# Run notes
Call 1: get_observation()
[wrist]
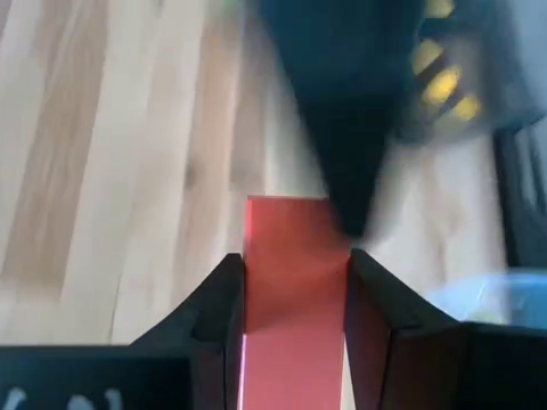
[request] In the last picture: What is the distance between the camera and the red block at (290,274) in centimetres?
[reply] 9.8 centimeters.
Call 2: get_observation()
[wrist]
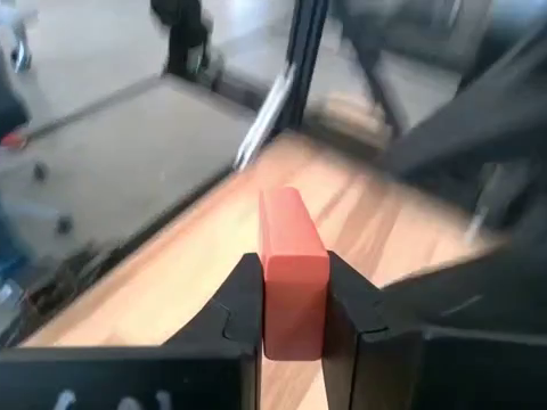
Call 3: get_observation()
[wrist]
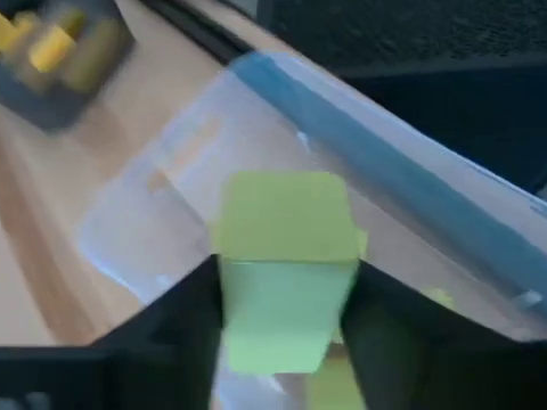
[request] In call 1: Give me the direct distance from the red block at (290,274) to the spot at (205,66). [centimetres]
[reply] 34.3 centimeters.
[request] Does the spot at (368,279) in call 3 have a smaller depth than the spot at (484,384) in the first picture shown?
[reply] Nope.
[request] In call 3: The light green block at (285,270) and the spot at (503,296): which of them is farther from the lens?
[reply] The spot at (503,296).
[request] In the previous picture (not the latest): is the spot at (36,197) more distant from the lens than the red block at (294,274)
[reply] Yep.
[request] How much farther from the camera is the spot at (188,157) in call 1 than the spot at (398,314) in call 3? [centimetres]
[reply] 28.5 centimeters.
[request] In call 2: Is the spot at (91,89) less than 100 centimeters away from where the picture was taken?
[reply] Nope.
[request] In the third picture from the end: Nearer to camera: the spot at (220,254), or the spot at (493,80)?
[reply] The spot at (220,254).
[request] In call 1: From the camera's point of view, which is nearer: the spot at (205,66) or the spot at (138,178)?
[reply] The spot at (138,178).
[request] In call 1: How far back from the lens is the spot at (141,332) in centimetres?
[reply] 29.8 centimeters.
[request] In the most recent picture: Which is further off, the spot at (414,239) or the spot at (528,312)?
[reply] The spot at (414,239).
